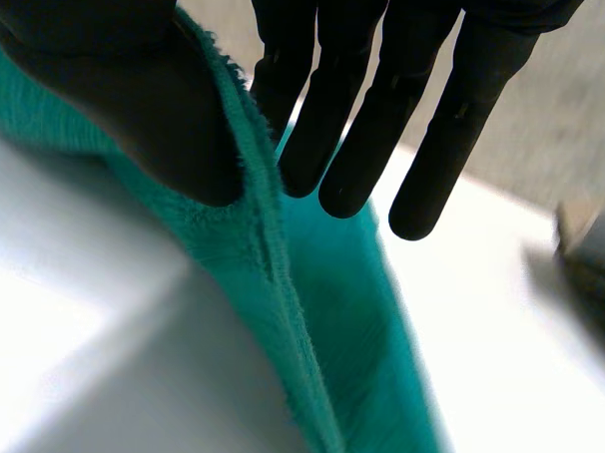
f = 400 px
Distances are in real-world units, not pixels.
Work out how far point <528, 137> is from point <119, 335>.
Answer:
23.4 inches
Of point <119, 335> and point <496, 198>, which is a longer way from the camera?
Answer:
point <496, 198>
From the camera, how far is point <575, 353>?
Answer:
9.4 inches
